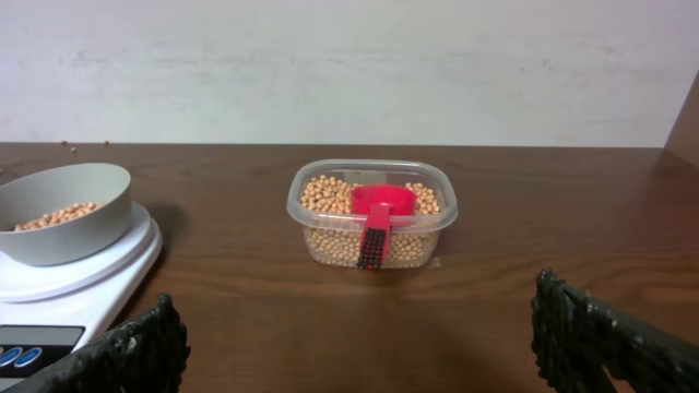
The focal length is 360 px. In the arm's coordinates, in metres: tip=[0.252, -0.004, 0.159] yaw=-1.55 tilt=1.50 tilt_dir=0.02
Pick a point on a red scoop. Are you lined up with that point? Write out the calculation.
Red scoop: pixel (394, 205)
Spot straight below the gripper: below the picture
Offset right in the picture: about 0.044 m
Offset up in the picture: about 0.215 m
Picture right, in the arm's axes = (cos(yaw), sin(yaw)) = (cos(-1.55), sin(-1.55)) = (0.021, -1.000)
Picture up, in the arm's axes = (-sin(yaw), cos(yaw)) = (1.000, 0.021)
Move = offset right * picture right + offset up * picture up = 0.044 * (0.021, -1.000) + 0.215 * (1.000, 0.021) = (0.216, -0.039) m
Goal = tip + move = (0.252, -0.004) + (0.216, -0.039) = (0.468, -0.043) m
Length of the move = sqrt(0.216^2 + (-0.039)^2) = 0.219 m
Lined up (within 0.02 m)? 0.219 >= 0.02, so no
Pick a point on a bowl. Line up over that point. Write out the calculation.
Bowl: pixel (42, 192)
Spot straight below the gripper: below the picture
Offset right in the picture: about -0.300 m
Offset up in the picture: about 0.235 m
Picture right, in the arm's axes = (cos(yaw), sin(yaw)) = (cos(-1.55), sin(-1.55)) = (0.021, -1.000)
Picture up, in the arm's axes = (-sin(yaw), cos(yaw)) = (1.000, 0.021)
Move = offset right * picture right + offset up * picture up = -0.300 * (0.021, -1.000) + 0.235 * (1.000, 0.021) = (0.229, 0.305) m
Goal = tip + move = (0.252, -0.004) + (0.229, 0.305) = (0.481, 0.301) m
Length of the move = sqrt(0.229^2 + 0.305^2) = 0.381 m
Lined up already (within 0.02 m)? 0.381 >= 0.02, so no
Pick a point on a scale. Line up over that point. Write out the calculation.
Scale: pixel (63, 299)
Spot straight below the gripper: below the picture
Offset right in the picture: about -0.229 m
Offset up in the picture: about 0.143 m
Picture right, in the arm's axes = (cos(yaw), sin(yaw)) = (cos(-1.55), sin(-1.55)) = (0.021, -1.000)
Picture up, in the arm's axes = (-sin(yaw), cos(yaw)) = (1.000, 0.021)
Move = offset right * picture right + offset up * picture up = -0.229 * (0.021, -1.000) + 0.143 * (1.000, 0.021) = (0.138, 0.232) m
Goal = tip + move = (0.252, -0.004) + (0.138, 0.232) = (0.390, 0.228) m
Length of the move = sqrt(0.138^2 + 0.232^2) = 0.270 m
Lined up already (within 0.02 m)? 0.270 >= 0.02, so no
